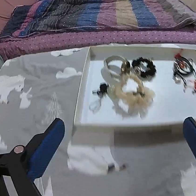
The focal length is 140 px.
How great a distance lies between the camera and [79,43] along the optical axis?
1.000 m

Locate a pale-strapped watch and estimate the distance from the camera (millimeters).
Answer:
(115, 68), 375 millimeters

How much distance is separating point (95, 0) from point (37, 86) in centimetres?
140.3

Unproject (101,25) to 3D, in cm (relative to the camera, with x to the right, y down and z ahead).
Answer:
(1.2, -53.9, 99.8)

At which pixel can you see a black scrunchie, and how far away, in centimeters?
(144, 68), 36.0 centimeters

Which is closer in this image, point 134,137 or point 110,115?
point 134,137

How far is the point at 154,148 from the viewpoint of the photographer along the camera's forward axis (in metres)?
0.243

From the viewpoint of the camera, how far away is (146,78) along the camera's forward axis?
1.125 ft

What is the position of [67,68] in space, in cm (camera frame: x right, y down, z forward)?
(-8.6, -8.0, 39.1)

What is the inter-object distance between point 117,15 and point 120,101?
1.016m

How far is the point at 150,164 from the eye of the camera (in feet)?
0.744

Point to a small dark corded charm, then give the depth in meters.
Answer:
(102, 89), 0.323 meters

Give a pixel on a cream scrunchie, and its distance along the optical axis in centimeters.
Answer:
[134, 94], 29.5 centimeters

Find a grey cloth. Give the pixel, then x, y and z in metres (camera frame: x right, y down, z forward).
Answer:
(29,108), at (-0.169, 0.028, 0.328)

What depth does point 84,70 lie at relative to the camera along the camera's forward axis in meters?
0.347

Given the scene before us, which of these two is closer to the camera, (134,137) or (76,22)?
(134,137)

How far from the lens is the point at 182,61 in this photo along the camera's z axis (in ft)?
1.165

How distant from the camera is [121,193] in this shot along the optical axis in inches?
8.05

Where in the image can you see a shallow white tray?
(146, 123)

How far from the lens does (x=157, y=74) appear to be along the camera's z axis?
13.66 inches

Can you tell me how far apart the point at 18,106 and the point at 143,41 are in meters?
0.912

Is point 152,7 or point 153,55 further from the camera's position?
point 152,7

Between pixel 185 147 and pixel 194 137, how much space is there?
19.2cm
